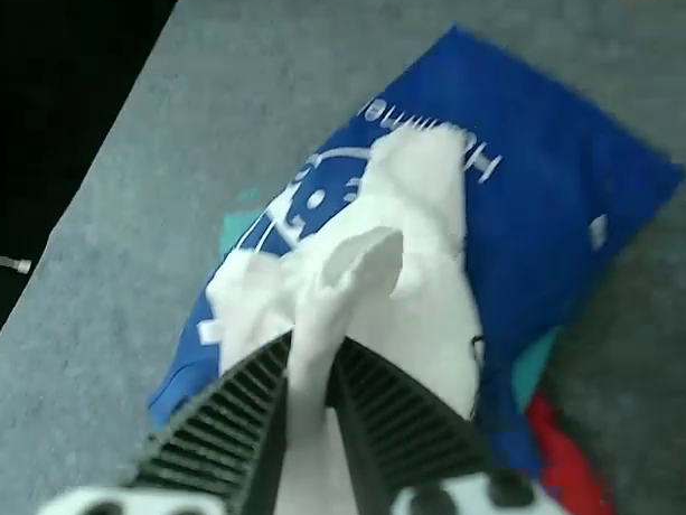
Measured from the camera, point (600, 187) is 31.2 cm away.
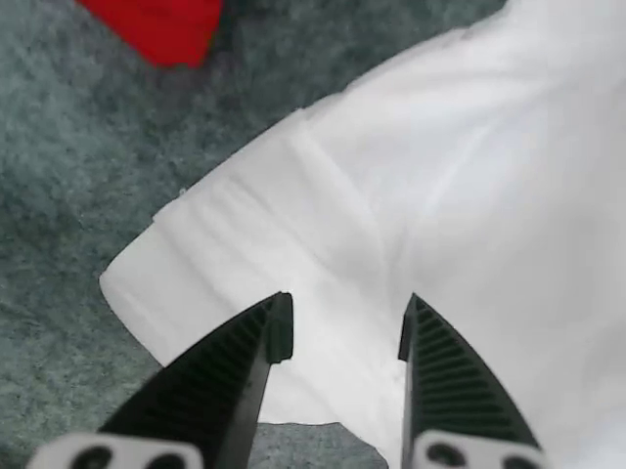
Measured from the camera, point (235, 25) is 12.1 cm away.
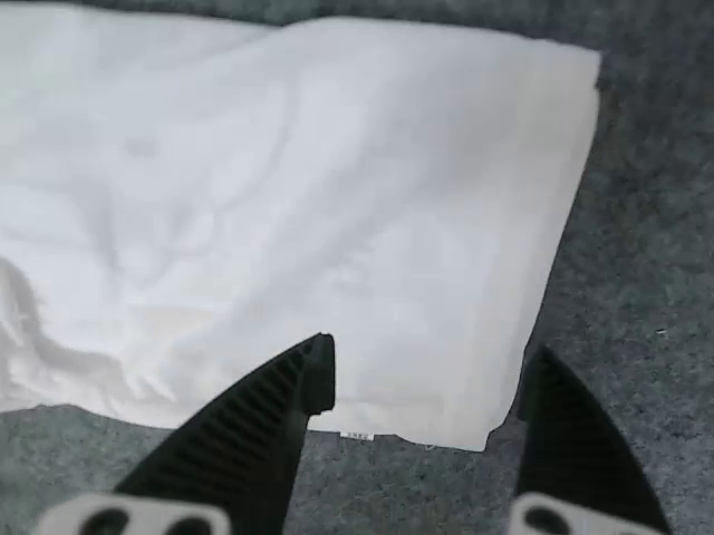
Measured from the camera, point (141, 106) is 17.2 cm away.
